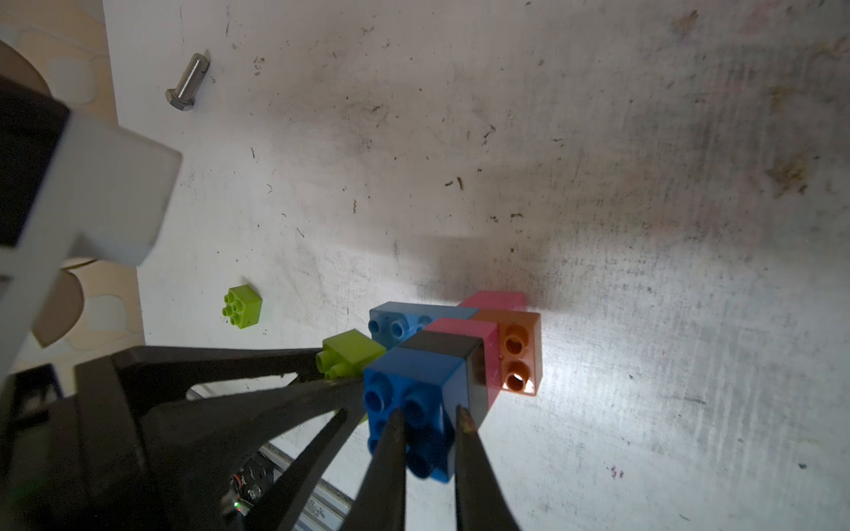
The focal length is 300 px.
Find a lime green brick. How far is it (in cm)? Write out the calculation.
Position in the image: (243, 303)
Edge pixels: (229, 319), (256, 293)
Span in the image = √((256 − 229)² + (319 − 293)²) = 37 px
Actual span ≈ 3.9 cm
Distance = focal length × actual span / span in the image = 300 × 3.9 / 37 = 31.6 cm
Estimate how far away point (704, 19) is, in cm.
13.7
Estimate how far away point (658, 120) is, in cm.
14.9
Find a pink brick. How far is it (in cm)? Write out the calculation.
Position in the image: (485, 299)
Edge pixels: (468, 298), (526, 302)
Span in the image = √((526 − 468)² + (302 − 298)²) = 58 px
Actual span ≈ 3.6 cm
Distance = focal length × actual span / span in the image = 300 × 3.6 / 58 = 18.6 cm
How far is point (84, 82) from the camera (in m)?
0.463
